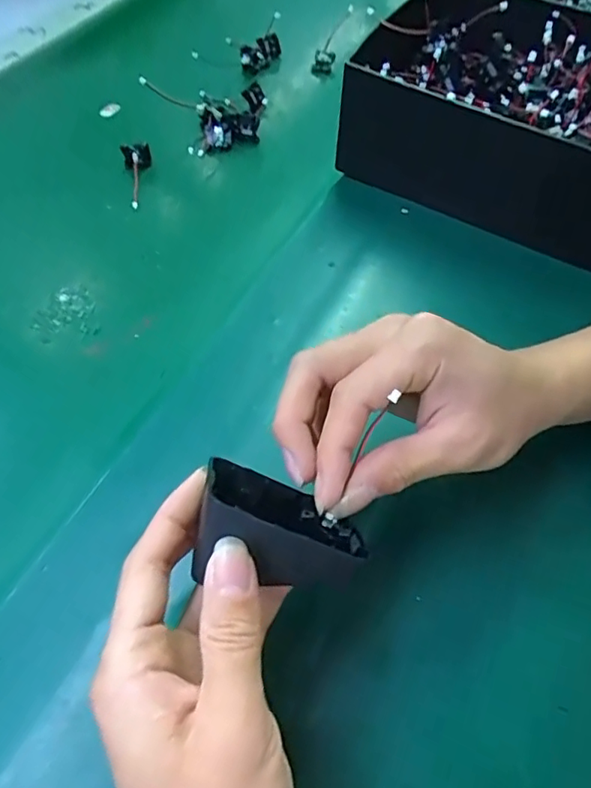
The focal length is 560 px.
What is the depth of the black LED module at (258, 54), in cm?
59.7
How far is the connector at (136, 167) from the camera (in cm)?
47.5
